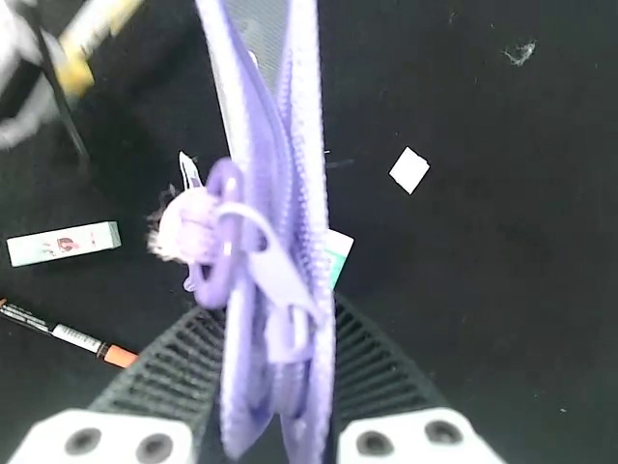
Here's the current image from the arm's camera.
Straight-line distance, the point at (372, 61) to the white scrap @ (407, 169) in centimeters? Digits only.
7.8
distance from camera to the white scrap @ (407, 169) in centimeters? Digits only.
30.6
What distance is the point at (372, 61) from the camera at in centimeters? Digits only.
30.0
I want to know how far the point at (150, 337) is from the camera. I need it in centimeters. Digits only.
29.0
what is distance of the point at (30, 205) to the camera
I need it in centimeters. Digits only.
27.8
I want to know how far the point at (52, 393) is from the camera. I need it in centimeters. Digits only.
28.4
